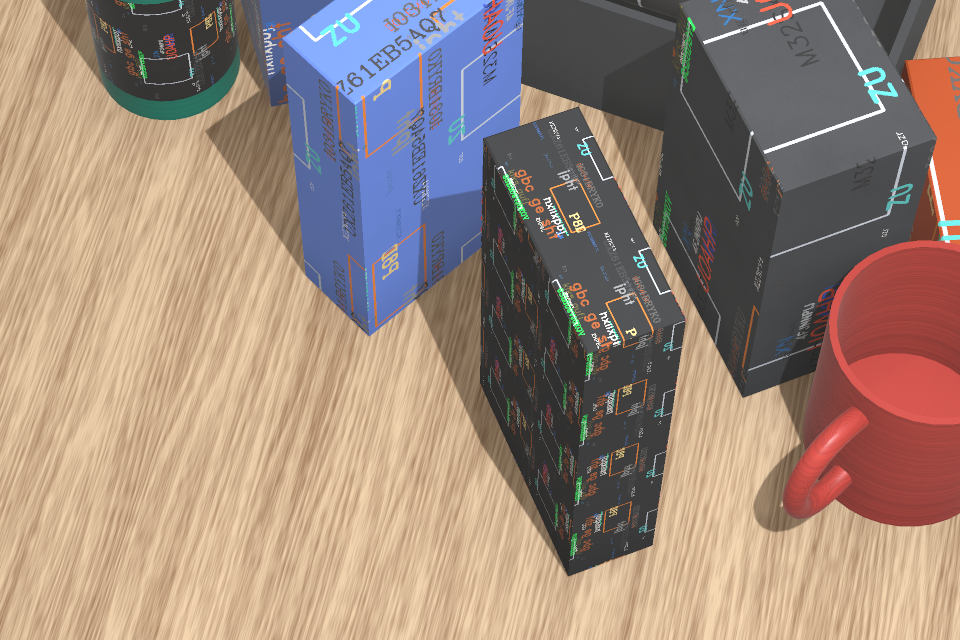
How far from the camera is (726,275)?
108.1 cm

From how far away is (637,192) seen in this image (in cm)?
116.8

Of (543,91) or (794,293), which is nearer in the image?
(794,293)

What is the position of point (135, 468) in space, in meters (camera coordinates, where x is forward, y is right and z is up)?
(1.101, -0.141, -0.061)

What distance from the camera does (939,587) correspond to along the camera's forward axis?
1077mm

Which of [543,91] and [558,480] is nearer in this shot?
[558,480]

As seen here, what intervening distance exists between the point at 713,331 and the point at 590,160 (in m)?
0.192

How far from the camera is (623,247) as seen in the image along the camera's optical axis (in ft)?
3.071

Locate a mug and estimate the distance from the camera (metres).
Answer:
(905, 368), 1.122 metres

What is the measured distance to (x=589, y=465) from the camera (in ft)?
3.263

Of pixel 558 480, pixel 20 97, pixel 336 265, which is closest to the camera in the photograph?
pixel 558 480

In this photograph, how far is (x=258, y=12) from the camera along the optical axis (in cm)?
113.9

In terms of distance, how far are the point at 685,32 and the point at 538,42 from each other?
0.492ft

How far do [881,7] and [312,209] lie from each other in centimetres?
29.6

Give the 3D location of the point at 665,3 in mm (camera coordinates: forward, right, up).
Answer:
(1175, 81, 138)

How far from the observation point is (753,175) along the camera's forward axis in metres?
1.004

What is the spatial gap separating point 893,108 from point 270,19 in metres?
0.282

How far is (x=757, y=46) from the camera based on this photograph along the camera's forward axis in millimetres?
1009
